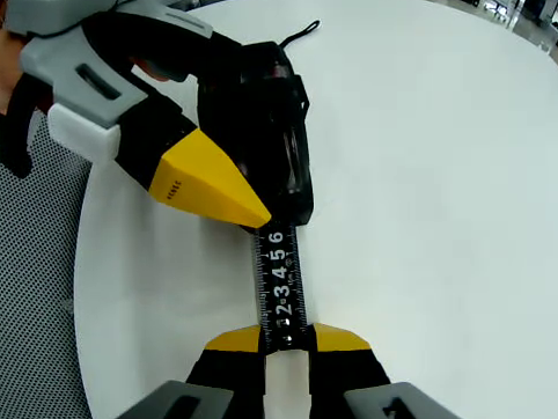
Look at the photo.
The width across the tape measure at pixel x=279, y=286 works out to 23 mm.
The distance between the camera and the tape measure at pixel x=279, y=286 comes out to 119 mm.
